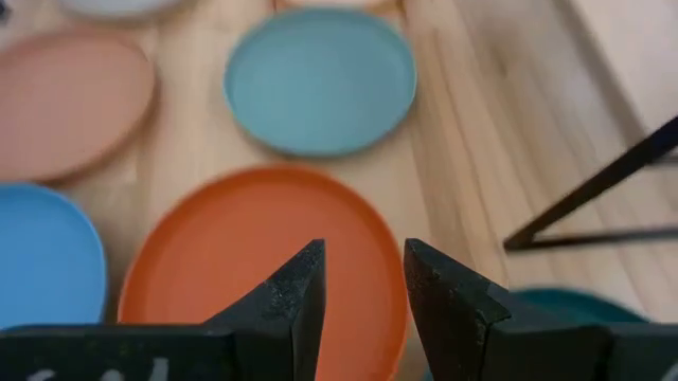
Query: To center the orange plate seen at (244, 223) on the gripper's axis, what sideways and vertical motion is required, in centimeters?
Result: Left: 8.4 centimeters, down: 6.4 centimeters.
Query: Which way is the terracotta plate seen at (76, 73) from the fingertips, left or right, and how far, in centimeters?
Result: Left: 28.1 centimeters.
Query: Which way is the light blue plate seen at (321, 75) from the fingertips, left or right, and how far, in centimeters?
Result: Left: 2.6 centimeters.
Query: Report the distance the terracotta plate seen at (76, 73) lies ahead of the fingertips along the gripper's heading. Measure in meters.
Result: Approx. 0.277 meters.
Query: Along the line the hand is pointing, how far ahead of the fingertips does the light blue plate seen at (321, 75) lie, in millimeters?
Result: Approx. 269 millimeters.
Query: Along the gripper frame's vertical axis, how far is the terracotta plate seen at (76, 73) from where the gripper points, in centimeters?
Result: Up: 4.8 centimeters.
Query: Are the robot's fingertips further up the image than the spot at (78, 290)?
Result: Yes.
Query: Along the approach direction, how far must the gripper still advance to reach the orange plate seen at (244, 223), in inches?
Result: Approx. 6.0 inches.
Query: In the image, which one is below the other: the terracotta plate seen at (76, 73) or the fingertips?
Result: The fingertips.
